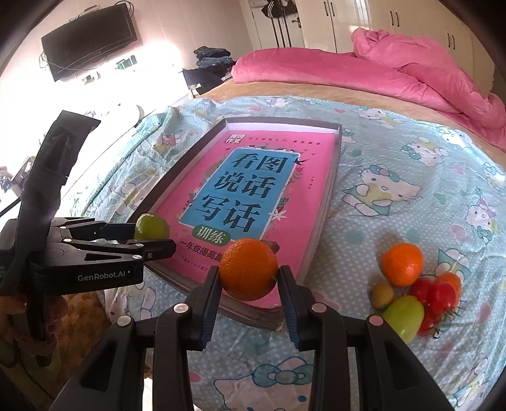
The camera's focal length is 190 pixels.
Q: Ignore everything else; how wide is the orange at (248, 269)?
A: 3.4cm, roughly.
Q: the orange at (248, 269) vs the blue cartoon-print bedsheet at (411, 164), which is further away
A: The blue cartoon-print bedsheet lies farther out.
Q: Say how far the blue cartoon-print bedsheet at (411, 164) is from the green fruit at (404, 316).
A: I get 25.0cm.
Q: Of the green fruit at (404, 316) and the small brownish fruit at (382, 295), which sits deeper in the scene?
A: The small brownish fruit, by depth.
